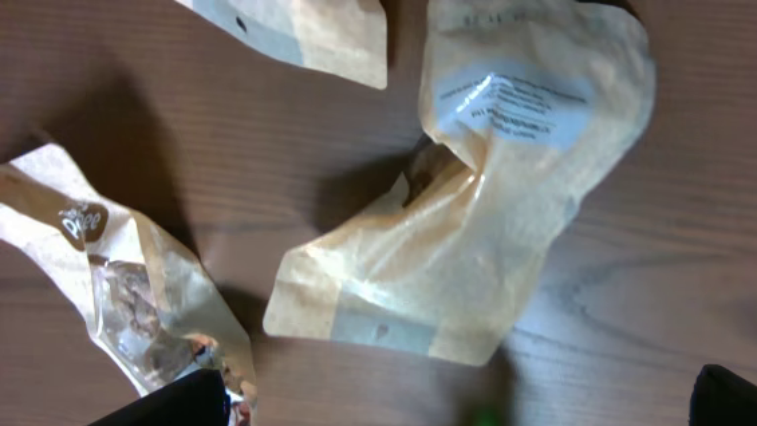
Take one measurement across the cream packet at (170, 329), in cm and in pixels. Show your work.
Actual span ≈ 19.2 cm
Edge pixels: (17, 158), (255, 423)
Span in the image = √((255 - 17)² + (423 - 158)²) = 356 px
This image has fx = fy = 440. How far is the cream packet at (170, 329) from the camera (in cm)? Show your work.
Depth = focal length · actual span / span in the image = 440 · 19.2 / 356 = 23.7 cm
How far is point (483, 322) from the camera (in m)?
0.27
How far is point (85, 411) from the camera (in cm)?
36.0
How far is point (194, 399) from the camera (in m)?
0.09
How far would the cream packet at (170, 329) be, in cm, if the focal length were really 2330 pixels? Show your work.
Depth = focal length · actual span / span in the image = 2330 · 19.2 / 356 = 125.7 cm
